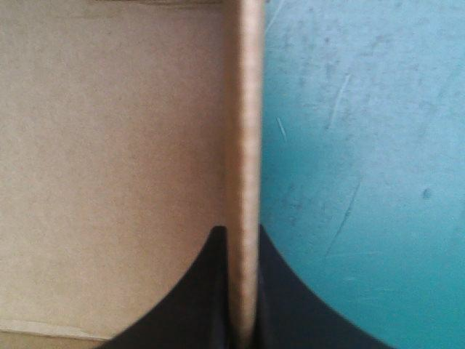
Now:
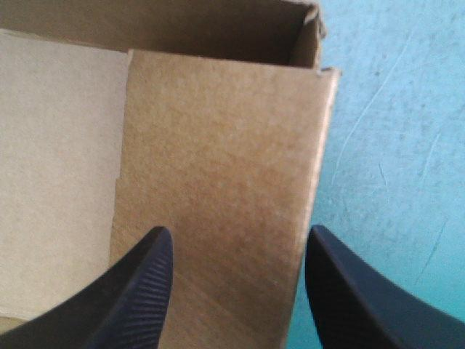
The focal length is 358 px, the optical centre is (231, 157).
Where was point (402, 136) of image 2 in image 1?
[302, 80]
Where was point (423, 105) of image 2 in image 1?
[327, 39]
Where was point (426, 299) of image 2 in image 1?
[339, 271]
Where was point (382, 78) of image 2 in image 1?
[274, 6]
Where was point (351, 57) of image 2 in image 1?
out of view
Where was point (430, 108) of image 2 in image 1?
[336, 43]
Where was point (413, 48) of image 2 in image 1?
out of view
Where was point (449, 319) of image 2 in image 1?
on the gripper
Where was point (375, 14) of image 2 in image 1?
out of view
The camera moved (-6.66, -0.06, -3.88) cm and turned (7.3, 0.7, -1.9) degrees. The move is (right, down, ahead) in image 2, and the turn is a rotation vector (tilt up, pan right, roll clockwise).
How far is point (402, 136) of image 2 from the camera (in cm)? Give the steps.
In image 1: (302, 80)
Lens distortion: small
Without the rotation = (302, 80) rotated by (-7.3, -0.7, 1.9) degrees = (298, 129)
Parallax in x = 298 - 402 = -104 px
Pixels from centre = 298 - 231 = 67 px
Depth = (focal length * move right - pixels from centre * move ahead) / parallax = (358 * (-6.66) - 67 * (-3.88)) / (-104) = (-2384.28 - (-259.96)) / (-104) = -2124.32 / (-104) = 20.4 cm
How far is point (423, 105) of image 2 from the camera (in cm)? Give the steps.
In image 1: (327, 39)
Lens distortion: small
Without the rotation = (327, 39) rotated by (-7.3, -0.7, 1.9) degrees = (322, 91)
Parallax in x = 322 - 423 = -101 px
Pixels from centre = 322 - 231 = 91 px
Depth = (focal length * move right - pixels from centre * move ahead) / parallax = (358 * (-6.66) - 91 * (-3.88)) / (-101) = (-2384.28 - (-353.08)) / (-101) = -2031.2 / (-101) = 20.1 cm
